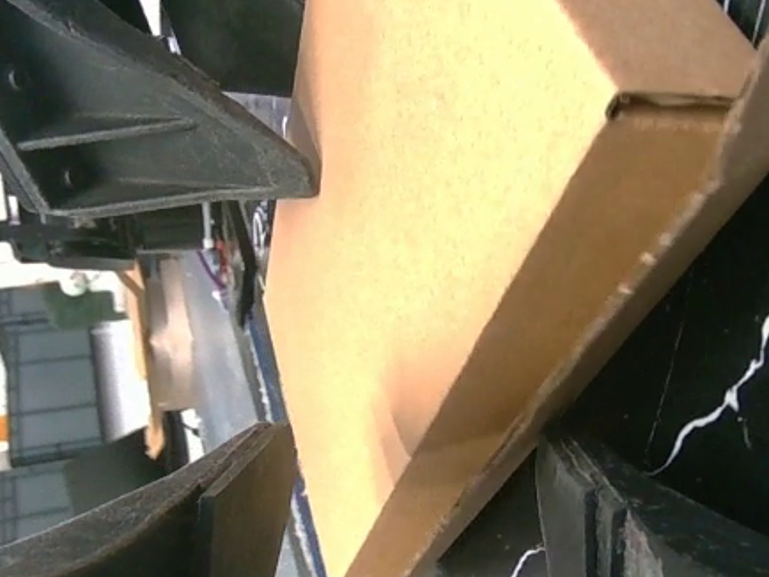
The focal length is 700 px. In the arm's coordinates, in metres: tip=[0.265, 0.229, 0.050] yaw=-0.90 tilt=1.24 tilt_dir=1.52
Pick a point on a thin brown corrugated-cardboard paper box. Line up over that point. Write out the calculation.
Thin brown corrugated-cardboard paper box: at (535, 115)
Spot straight below the gripper: (416, 434)
Gap right in the picture ≈ 0.043 m
Gap up in the picture ≈ 0.060 m
Picture right, in the arm's axes = (cos(yaw), sin(yaw)) = (cos(-0.90), sin(-0.90)) = (0.622, -0.783)
Picture up, in the arm's axes = (-sin(yaw), cos(yaw)) = (0.783, 0.622)
Move = gap right × picture right + gap up × picture up = 0.043 × (0.622, -0.783) + 0.060 × (0.783, 0.622) = (0.074, 0.004) m
Goal = tip + move = (0.265, 0.229) + (0.074, 0.004) = (0.339, 0.233) m
Length of the move = √(0.074² + 0.004²) = 0.074 m
Lined up before moving (within 0.02 m)? 0.074 ≥ 0.02, so no
